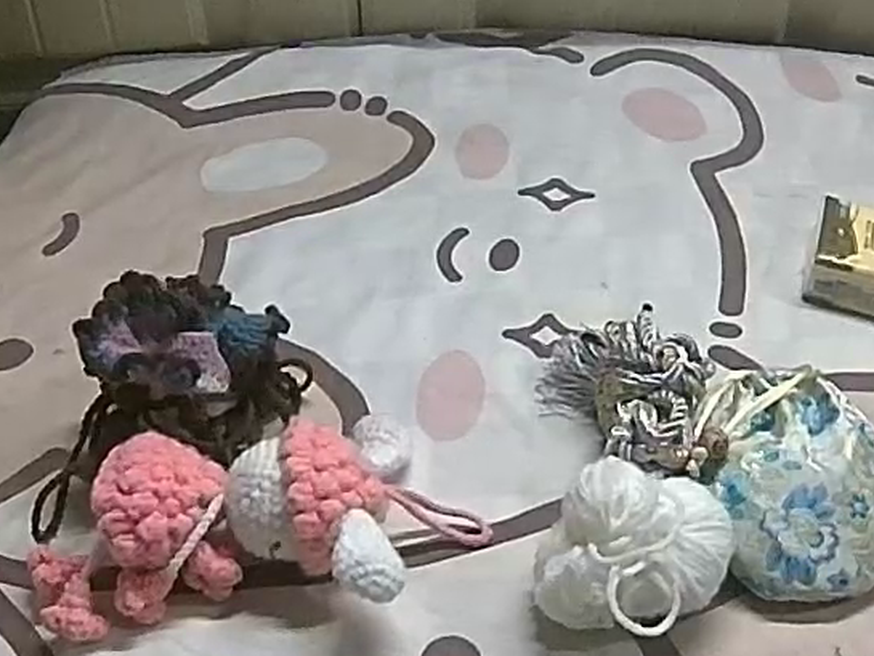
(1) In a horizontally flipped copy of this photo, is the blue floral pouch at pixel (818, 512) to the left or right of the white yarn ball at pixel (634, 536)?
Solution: left
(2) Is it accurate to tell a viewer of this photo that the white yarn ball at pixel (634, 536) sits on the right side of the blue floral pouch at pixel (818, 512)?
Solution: no
